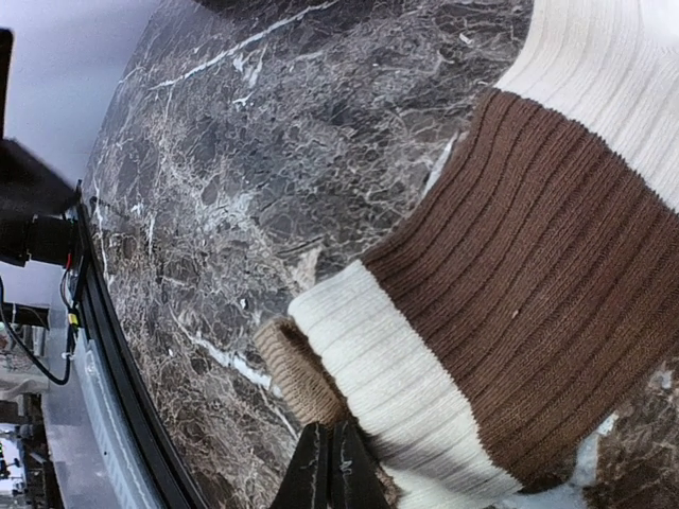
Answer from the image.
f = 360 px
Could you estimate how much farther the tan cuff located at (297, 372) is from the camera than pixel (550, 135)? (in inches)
1.1

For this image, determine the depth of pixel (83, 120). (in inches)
20.5

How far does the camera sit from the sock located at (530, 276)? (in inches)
2.8

